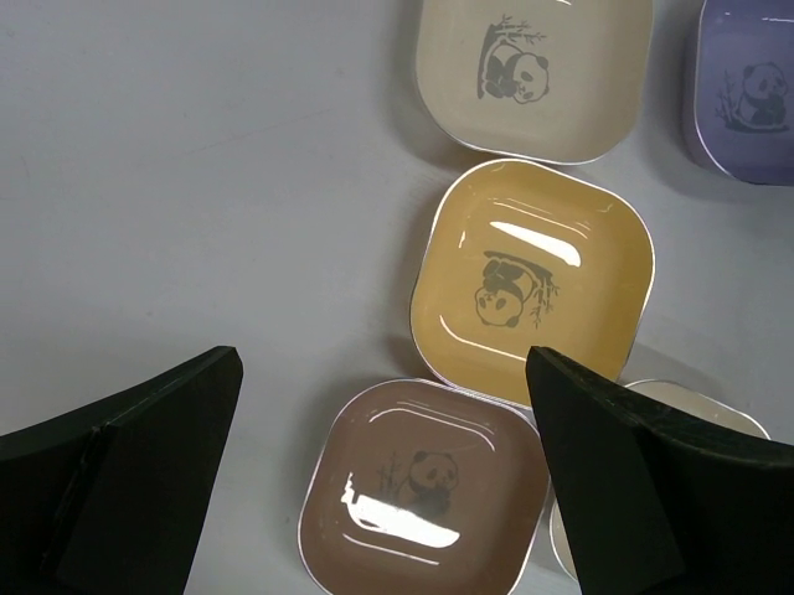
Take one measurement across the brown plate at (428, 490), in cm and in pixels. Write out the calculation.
Actual size ≈ 14.4 cm
Edges: (316, 468), (534, 534)
Apparent size = √((534 - 316)² + (534 - 468)²) = 228 px
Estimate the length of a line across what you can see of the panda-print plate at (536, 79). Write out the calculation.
Actual size ≈ 14.1 cm
Edges: (418, 82), (642, 82)
Apparent size = 642 - 418 = 224 px
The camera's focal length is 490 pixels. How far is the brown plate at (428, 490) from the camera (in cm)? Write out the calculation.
Distance from the camera = focal length · actual size / apparent size = 490 · 14.4 / 228 = 30.9 cm
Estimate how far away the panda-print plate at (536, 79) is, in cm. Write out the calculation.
Distance from the camera = focal length · actual size / apparent size = 490 · 14.1 / 224 = 30.8 cm
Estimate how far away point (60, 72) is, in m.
0.290
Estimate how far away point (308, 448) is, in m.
0.315
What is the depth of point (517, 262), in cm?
32.4
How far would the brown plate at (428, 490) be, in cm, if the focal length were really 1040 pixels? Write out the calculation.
Distance from the camera = focal length · actual size / apparent size = 1040 · 14.4 / 228 = 65.7 cm
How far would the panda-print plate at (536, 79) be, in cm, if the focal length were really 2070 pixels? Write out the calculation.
Distance from the camera = focal length · actual size / apparent size = 2070 · 14.1 / 224 = 130.3 cm
